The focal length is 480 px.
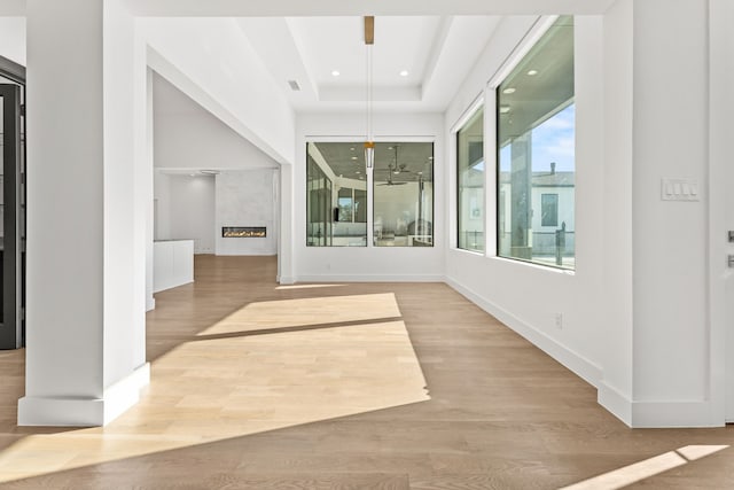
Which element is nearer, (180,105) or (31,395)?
(31,395)

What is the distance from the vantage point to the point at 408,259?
31.1 feet

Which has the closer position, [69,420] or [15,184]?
[69,420]

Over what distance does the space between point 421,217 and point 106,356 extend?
757 cm

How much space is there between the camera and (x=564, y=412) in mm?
2605

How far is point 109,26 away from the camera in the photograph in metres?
2.51

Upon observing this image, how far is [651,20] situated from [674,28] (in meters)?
0.13

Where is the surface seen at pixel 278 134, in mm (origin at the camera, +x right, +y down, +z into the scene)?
(-1418, -1757, 7617)

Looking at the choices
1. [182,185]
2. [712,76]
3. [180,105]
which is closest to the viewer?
[712,76]

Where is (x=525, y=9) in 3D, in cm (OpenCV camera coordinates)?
(91, -135, 273)

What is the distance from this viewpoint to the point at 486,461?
6.77ft

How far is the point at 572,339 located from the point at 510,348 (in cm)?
69

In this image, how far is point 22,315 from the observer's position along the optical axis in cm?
398

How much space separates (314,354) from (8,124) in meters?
3.13

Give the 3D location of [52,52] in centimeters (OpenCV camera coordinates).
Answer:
(-161, -98, 244)

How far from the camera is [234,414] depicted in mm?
2586

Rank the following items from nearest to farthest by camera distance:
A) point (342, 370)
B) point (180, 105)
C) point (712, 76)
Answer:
point (712, 76), point (342, 370), point (180, 105)

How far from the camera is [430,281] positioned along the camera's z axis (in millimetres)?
9320

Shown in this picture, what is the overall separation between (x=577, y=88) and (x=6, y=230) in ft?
15.1

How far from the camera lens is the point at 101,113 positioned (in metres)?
2.46

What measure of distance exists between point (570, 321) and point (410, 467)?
203 centimetres

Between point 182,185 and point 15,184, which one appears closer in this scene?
point 15,184

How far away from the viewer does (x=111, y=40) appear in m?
2.54
